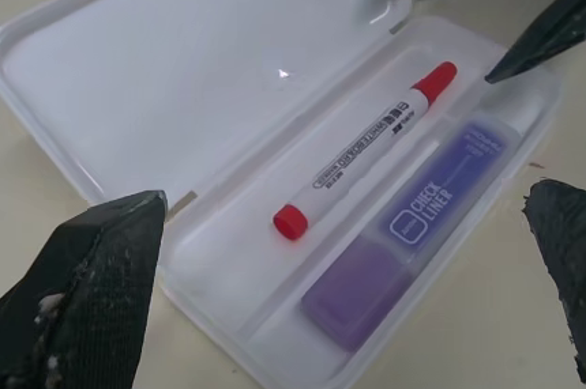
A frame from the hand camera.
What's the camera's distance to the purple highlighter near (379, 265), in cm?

Roughly 19.6 centimetres from the viewpoint.

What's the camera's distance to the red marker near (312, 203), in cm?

Roughly 22.4 centimetres from the viewpoint.

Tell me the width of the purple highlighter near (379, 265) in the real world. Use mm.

Probably around 25 millimetres.

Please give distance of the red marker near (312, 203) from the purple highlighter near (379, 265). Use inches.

Around 1.7 inches, point to point.

